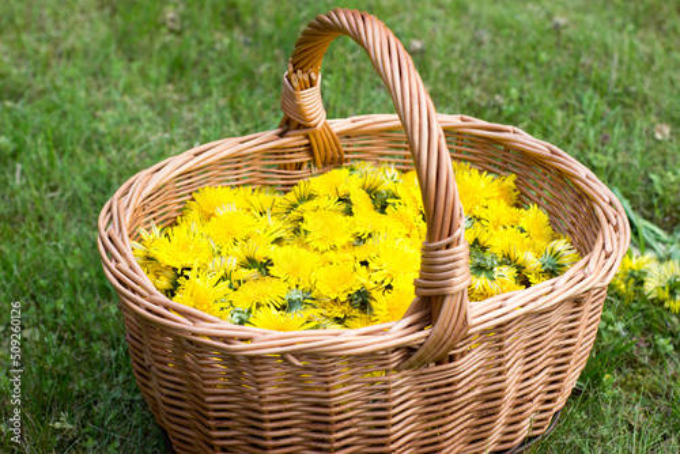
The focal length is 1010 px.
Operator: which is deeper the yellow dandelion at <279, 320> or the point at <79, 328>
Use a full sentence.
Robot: Of the two, the yellow dandelion at <279, 320> and the point at <79, 328>, the farther is the point at <79, 328>.
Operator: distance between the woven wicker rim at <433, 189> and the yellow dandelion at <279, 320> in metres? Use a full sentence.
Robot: The woven wicker rim at <433, 189> and the yellow dandelion at <279, 320> sit about 0.134 m from each other.
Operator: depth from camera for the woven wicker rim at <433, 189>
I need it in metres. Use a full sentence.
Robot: The z-distance from the camera to the woven wicker rim at <433, 189> is 0.606 m.
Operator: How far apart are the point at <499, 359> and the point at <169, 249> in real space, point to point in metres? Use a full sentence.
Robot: distance from the point at <499, 359> to the point at <169, 249> is roughly 0.252 m
